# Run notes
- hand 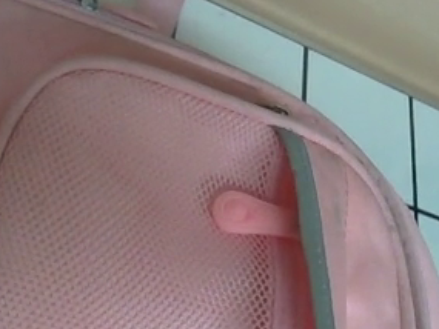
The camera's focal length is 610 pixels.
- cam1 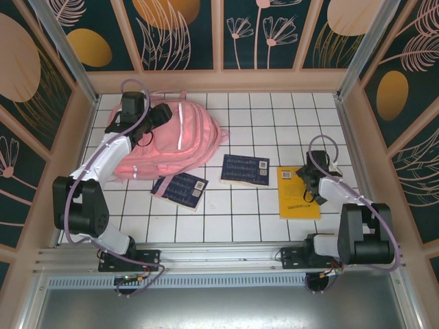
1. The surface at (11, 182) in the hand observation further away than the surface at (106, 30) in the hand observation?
nope
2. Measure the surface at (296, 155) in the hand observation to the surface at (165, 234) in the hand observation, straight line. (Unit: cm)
Looks like 5.2 cm.
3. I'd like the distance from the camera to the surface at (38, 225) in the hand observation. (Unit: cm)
Somewhere near 17.4 cm.
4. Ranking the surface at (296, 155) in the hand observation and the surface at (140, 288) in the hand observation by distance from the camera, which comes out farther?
The surface at (296, 155) in the hand observation, it's more distant.
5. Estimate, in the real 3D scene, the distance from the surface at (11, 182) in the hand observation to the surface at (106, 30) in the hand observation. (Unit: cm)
Close to 7.1 cm.
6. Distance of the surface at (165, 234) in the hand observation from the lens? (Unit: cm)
18.5 cm from the camera.
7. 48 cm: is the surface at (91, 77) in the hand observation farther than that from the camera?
nope
